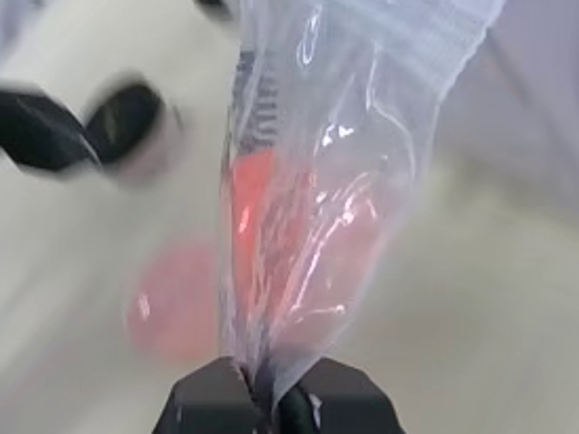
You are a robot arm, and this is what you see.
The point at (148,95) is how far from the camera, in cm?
42.1 cm
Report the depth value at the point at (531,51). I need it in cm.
20.3 cm
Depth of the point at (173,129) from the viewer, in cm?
42.8 cm
